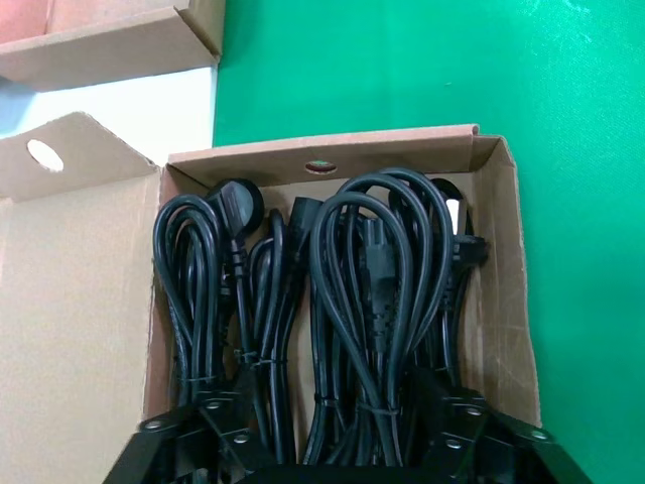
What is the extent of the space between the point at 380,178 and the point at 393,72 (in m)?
0.098

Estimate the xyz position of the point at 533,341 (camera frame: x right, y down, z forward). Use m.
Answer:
(0.113, 0.054, 0.207)

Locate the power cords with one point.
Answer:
(373,291)

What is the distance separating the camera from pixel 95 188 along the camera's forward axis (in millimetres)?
254

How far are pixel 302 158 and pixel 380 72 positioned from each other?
84 millimetres

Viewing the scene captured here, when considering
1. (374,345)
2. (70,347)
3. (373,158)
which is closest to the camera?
(374,345)

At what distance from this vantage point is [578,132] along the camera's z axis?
215mm

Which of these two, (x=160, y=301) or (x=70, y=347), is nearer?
(x=160, y=301)

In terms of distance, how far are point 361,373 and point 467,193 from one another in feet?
0.378

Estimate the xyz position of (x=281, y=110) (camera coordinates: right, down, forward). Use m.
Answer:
(-0.026, -0.087, 0.265)

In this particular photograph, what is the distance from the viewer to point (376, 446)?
7.30 inches

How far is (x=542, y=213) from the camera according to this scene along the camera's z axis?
0.703 feet

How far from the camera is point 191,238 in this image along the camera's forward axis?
0.717ft

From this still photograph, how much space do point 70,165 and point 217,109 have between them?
0.100 meters

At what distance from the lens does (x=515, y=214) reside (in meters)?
0.184

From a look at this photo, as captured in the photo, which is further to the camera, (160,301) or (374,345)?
(160,301)

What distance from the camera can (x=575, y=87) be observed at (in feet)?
0.720

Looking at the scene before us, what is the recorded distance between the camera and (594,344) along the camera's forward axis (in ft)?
0.652
